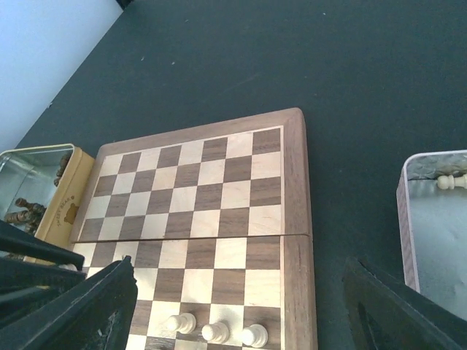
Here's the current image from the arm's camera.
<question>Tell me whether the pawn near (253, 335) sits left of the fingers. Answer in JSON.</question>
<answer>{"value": false}</answer>
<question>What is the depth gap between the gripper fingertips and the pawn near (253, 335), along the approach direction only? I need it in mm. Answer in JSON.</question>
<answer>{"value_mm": 59}</answer>
